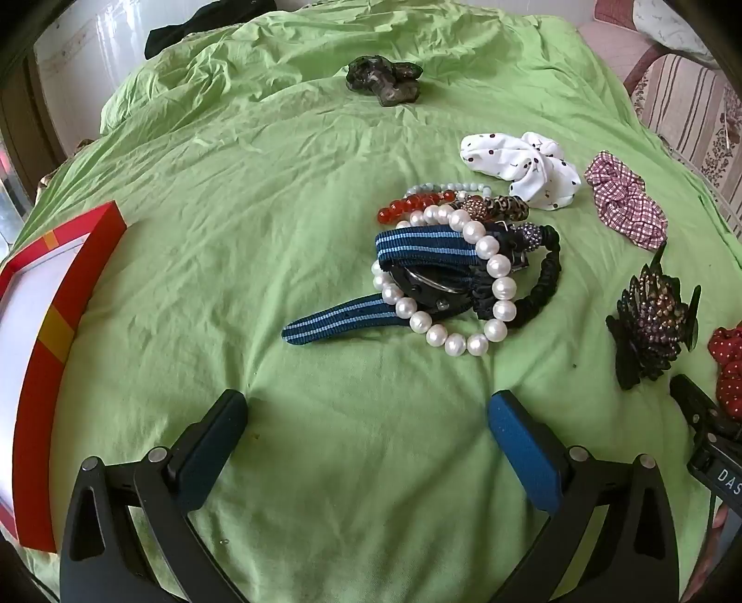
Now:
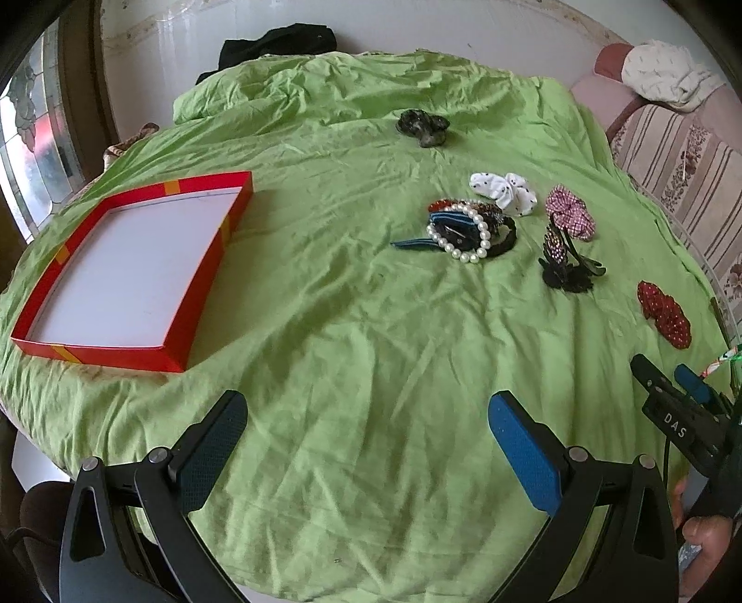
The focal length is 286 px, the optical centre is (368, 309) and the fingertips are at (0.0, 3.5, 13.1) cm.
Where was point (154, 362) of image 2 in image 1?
out of view
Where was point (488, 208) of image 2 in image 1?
[504, 209]
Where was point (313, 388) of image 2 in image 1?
out of view
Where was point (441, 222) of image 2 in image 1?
[400, 263]
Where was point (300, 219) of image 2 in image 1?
[147, 282]
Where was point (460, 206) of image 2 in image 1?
[444, 212]
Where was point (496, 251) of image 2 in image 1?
[523, 315]
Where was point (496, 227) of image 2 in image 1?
[525, 256]
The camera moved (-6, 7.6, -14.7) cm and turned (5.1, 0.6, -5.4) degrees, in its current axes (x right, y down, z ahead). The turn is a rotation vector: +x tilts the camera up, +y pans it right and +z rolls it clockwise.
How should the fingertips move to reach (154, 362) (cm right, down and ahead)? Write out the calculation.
In image 1: out of view, so can't triangulate
Estimated depth ≈ 14.5 cm
Right of the camera ≈ -14.0 cm
Down from the camera ≈ 3.5 cm
From the fingertips = (right, down, depth) − fingertips = (-14.0, 3.5, 14.5) − (0.0, 3.5, 13.1) = (-14.0, 0.0, 1.4) cm
Is that point where the fingertips would close? no
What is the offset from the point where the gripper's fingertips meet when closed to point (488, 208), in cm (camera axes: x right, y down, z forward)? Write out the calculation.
In image 1: (504, 209)
Lens distortion: too large to triangulate
Estimated depth ≈ 27.5 cm
Right of the camera ≈ 12.9 cm
Down from the camera ≈ -10.9 cm
From the fingertips = (right, down, depth) − fingertips = (12.9, -10.9, 27.5) − (0.0, 3.5, 13.1) = (12.9, -14.4, 14.4) cm
Is that point where the fingertips would close? no
